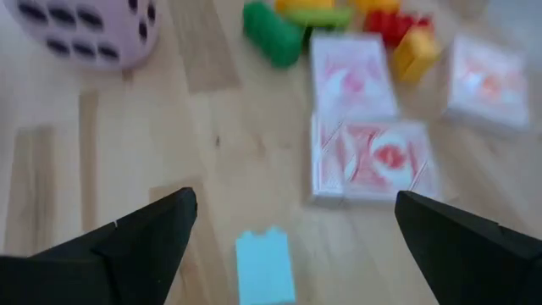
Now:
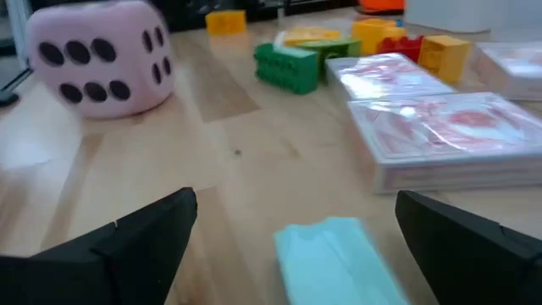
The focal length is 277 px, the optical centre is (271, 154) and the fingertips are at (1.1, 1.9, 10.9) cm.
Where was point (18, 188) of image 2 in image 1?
[41, 149]
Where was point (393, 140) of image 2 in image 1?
[330, 168]
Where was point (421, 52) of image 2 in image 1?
[399, 46]
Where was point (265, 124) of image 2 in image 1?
[243, 106]
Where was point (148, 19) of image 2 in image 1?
out of view
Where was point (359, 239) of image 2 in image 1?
[284, 254]
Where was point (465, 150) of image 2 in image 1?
[370, 192]
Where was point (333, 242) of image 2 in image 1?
[270, 254]
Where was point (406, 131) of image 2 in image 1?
[342, 160]
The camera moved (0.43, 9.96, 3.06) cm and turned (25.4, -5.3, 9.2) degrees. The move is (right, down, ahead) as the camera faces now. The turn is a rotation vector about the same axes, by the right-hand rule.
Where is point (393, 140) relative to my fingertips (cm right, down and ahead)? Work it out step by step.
Match in image 1: (330, 168)
Lens distortion: small
With the camera's turn undone = (330, 168) rotated by (-25.4, 5.3, -9.2) degrees = (380, 291)
Disparity in y = 291 − 140 = 151 px
Pixels from centre = 291 − 154 = 137 px
Depth = (focal length × move down − pixels from centre × move ahead) ÷ disparity = (277 × 9.96 − 137 × 3.06) ÷ 151 = (2758.92 − 419.22) ÷ 151 = 2339.7 ÷ 151 = 15.5 cm
Right of the camera = (x − centre x) × depth ÷ focal length = (393 − 271) × 15.5 ÷ 277 = 6.8 cm
Down from the camera = (y − centre y) × depth ÷ focal length = (140 − 154) × 15.5 ÷ 277 = -0.8 cm
Offset = (right, down, depth) − fingertips = (6.8, -0.8, 15.5) − (1.1, 1.9, 10.9) = (5.7, -2.7, 4.6) cm
If I closed now, would that point be between the fingertips? no
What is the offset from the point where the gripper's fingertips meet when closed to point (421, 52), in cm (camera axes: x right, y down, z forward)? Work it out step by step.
Match in image 1: (399, 46)
Lens distortion: small
With the camera's turn undone = (399, 46) rotated by (-25.4, 5.3, -9.2) degrees = (411, 152)
Disparity in y = 152 − 52 = 100 px
Pixels from centre = 152 − 154 = -2 px
Depth = (focal length × move down − pixels from centre × move ahead) ÷ disparity = (277 × 9.96 − (-2) × 3.06) ÷ 100 = (2758.92 − (-6.12)) ÷ 100 = 2765.04 ÷ 100 = 27.7 cm
Right of the camera ≈ 15.2 cm
Down from the camera ≈ -10.2 cm
Offset = (right, down, depth) − fingertips = (15.2, -10.2, 27.7) − (1.1, 1.9, 10.9) = (14.1, -12.1, 16.8) cm
If I closed now, would that point be between the fingertips? no
